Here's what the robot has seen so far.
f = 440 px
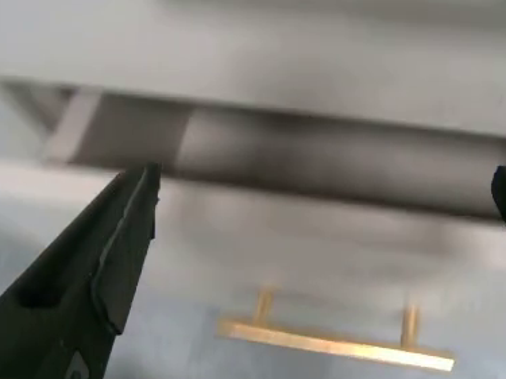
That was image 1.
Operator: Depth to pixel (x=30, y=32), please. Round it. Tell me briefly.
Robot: Pixel (x=30, y=32) lies at roughly 21 cm from the camera.
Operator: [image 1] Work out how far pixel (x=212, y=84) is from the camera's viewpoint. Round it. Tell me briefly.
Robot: Pixel (x=212, y=84) sits 22 cm from the camera.
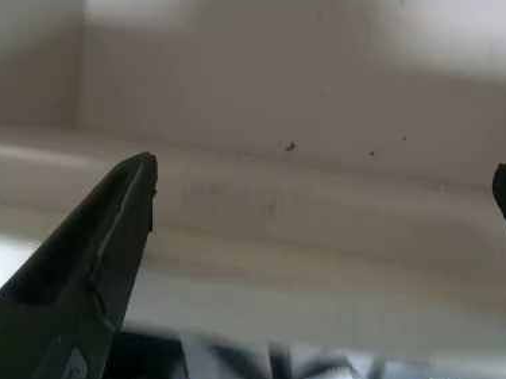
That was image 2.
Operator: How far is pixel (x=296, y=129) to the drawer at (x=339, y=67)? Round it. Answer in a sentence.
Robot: In the real scene, pixel (x=296, y=129) and the drawer at (x=339, y=67) are separated by 5 cm, point to point.
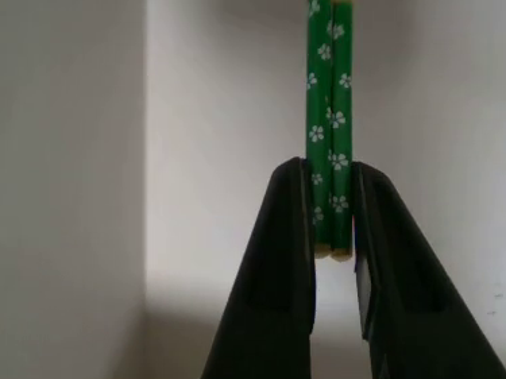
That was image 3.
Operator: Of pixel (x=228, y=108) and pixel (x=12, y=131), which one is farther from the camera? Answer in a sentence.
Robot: Of the pair pixel (x=12, y=131) and pixel (x=228, y=108), the one farther out is pixel (x=228, y=108).
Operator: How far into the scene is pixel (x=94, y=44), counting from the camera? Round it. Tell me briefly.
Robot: The image puts pixel (x=94, y=44) at a depth of 17 cm.
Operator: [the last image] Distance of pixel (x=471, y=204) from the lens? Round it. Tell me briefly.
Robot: Pixel (x=471, y=204) appears at a camera distance of 20 cm.
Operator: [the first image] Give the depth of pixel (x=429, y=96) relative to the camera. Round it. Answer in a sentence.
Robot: The estimated depth of pixel (x=429, y=96) from the camera is 20 cm.
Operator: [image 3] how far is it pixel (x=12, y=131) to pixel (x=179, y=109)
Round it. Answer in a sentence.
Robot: The vector from pixel (x=12, y=131) to pixel (x=179, y=109) has a length of 9 cm.
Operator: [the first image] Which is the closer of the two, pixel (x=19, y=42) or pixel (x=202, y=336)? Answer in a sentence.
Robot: Measured from the camera, the closer of pixel (x=19, y=42) and pixel (x=202, y=336) is pixel (x=19, y=42).
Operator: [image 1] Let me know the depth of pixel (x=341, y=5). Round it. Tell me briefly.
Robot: The scene depth at pixel (x=341, y=5) is 16 cm.
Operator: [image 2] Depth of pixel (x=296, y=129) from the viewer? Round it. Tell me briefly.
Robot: Pixel (x=296, y=129) appears at a camera distance of 28 cm.
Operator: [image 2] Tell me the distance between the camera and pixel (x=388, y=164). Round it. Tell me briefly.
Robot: Pixel (x=388, y=164) appears at a camera distance of 27 cm.
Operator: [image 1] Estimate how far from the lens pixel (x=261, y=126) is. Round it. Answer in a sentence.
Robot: Seen from the camera, pixel (x=261, y=126) lies at a depth of 42 cm.
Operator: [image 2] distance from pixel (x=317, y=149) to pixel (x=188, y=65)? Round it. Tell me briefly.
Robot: Straight-line distance, pixel (x=317, y=149) to pixel (x=188, y=65): 10 cm.
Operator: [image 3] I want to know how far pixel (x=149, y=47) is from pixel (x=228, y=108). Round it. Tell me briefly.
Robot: The distance of pixel (x=149, y=47) from pixel (x=228, y=108) is about 4 cm.
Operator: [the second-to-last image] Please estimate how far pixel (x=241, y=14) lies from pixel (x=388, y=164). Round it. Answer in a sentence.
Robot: A straight line from pixel (x=241, y=14) to pixel (x=388, y=164) would be 13 cm long.
